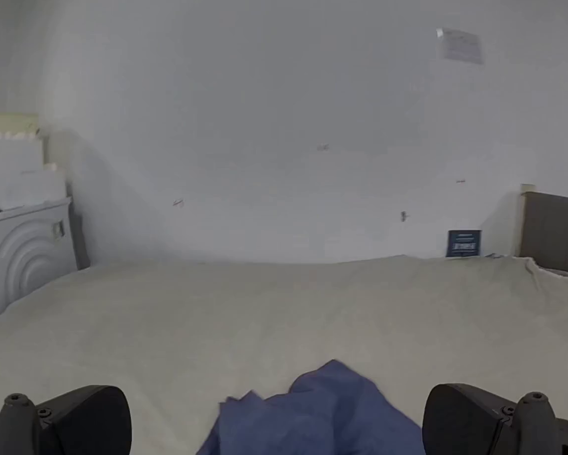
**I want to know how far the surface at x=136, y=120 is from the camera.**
116.4 centimeters.

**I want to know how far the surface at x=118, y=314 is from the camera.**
66.1 centimeters.

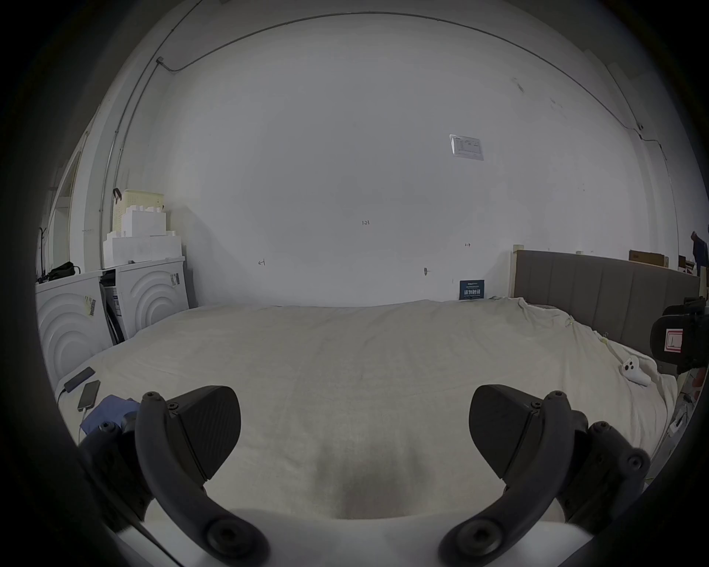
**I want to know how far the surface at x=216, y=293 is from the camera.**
125.5 centimeters.

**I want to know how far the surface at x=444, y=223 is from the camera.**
111.1 centimeters.

